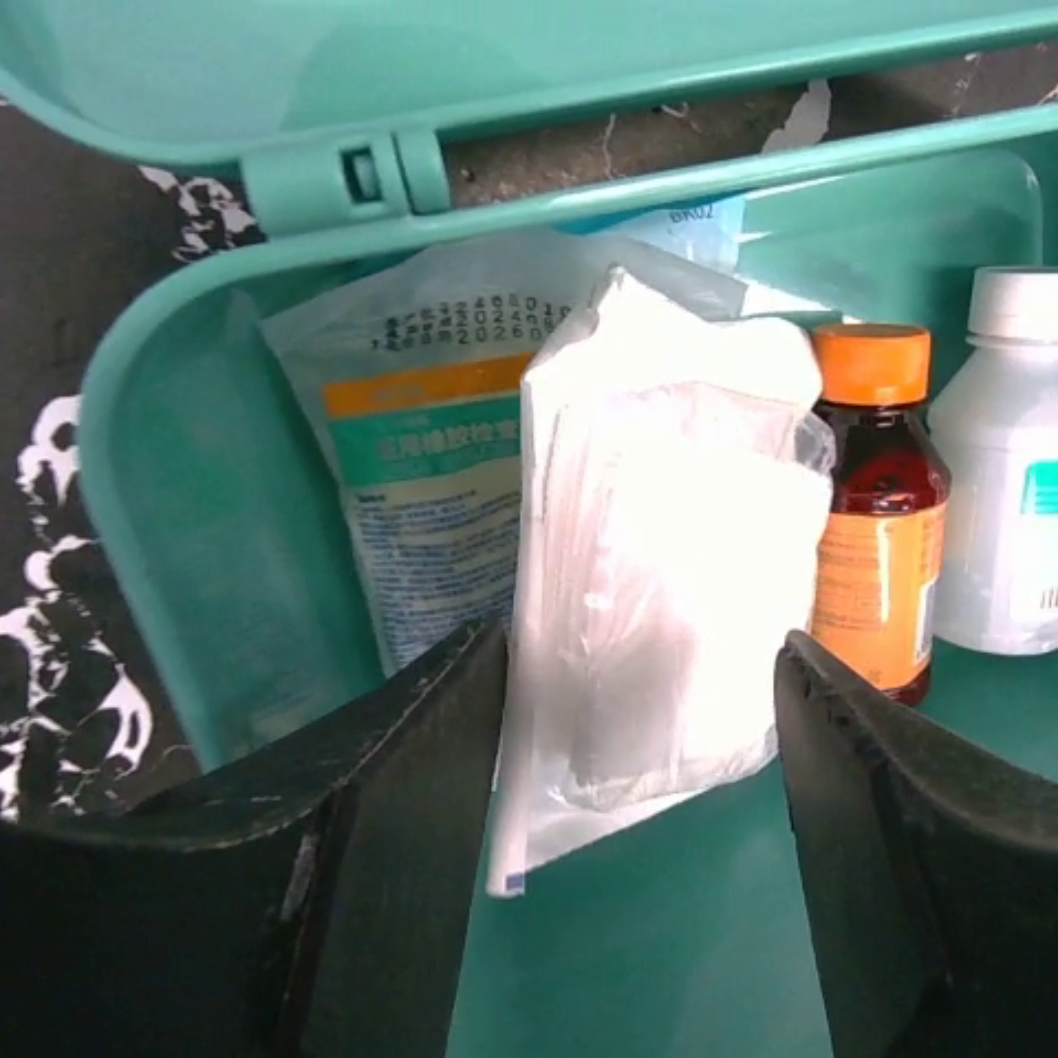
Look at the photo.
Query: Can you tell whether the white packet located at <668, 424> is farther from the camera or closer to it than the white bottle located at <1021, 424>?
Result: closer
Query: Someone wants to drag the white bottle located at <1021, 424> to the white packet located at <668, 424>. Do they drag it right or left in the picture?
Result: left
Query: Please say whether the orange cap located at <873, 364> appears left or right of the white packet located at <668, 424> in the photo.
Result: right
